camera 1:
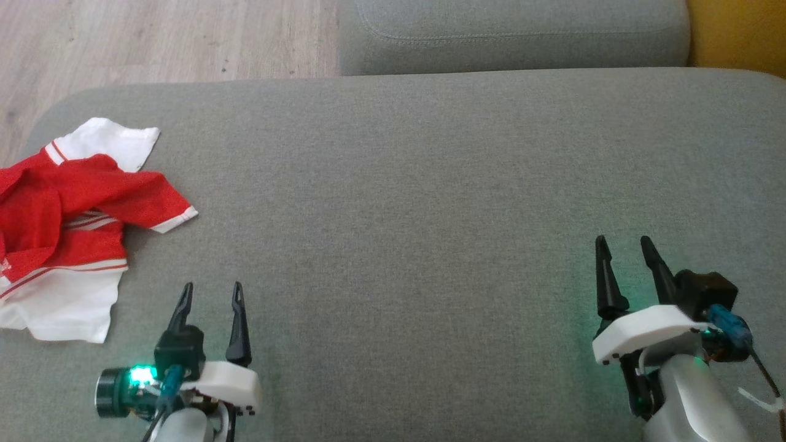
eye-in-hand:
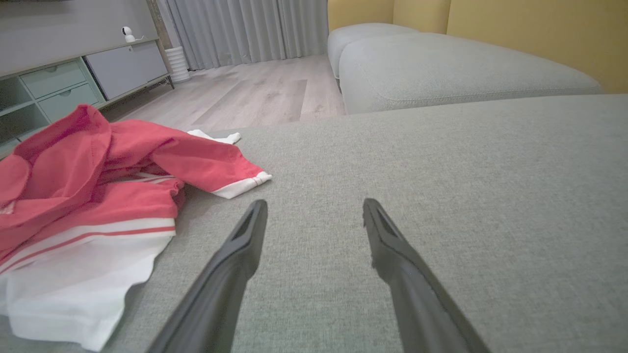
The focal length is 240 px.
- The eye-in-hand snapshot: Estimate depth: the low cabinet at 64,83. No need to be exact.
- approximately 142 cm
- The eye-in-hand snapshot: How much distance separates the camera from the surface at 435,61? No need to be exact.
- approximately 66 cm
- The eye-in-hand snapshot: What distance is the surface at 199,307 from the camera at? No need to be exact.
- approximately 6 cm
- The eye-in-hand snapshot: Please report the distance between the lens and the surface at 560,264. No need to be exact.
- approximately 14 cm
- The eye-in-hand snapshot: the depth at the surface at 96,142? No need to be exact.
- approximately 20 cm
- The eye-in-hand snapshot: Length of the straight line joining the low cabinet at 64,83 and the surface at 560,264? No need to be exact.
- approximately 226 cm
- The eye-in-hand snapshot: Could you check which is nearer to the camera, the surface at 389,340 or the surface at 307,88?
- the surface at 389,340
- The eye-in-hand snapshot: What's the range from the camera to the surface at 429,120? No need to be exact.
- approximately 32 cm
